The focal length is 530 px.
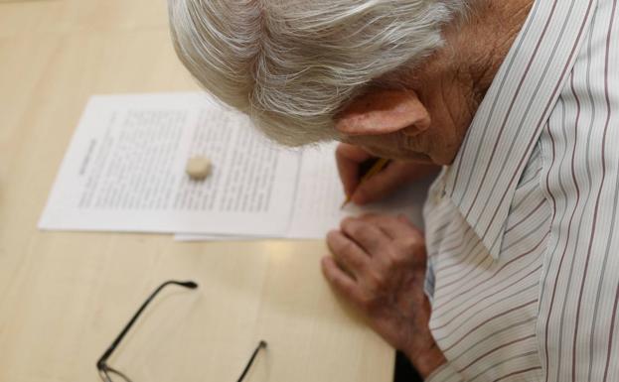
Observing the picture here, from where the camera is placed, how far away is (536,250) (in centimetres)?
57

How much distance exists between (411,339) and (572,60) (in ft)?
1.33

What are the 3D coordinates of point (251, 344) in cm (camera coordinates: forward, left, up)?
(72, 8, -21)

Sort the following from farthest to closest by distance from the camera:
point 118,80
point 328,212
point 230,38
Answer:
point 118,80
point 328,212
point 230,38

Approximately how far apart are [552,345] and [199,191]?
57 centimetres

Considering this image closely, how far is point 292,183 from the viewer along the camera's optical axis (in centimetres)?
86

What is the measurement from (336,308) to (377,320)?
59 millimetres

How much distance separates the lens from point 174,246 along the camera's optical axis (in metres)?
0.82

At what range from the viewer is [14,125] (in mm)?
1020

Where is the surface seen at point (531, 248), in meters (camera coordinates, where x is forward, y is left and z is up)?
(0.58, -0.24, -0.06)

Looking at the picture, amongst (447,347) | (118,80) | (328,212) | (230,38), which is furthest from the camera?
(118,80)

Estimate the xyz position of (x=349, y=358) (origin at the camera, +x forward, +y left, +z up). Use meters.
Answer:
(0.69, -0.05, -0.22)

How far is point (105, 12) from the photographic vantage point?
45.7 inches

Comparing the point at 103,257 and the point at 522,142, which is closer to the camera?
the point at 522,142

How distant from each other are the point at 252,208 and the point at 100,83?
0.46 m

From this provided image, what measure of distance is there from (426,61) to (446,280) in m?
0.33

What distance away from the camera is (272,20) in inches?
19.4

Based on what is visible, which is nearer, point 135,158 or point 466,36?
point 466,36

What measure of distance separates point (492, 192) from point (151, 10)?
0.85m

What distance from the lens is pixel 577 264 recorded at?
0.50m

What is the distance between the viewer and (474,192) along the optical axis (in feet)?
2.16

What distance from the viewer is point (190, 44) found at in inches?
21.5
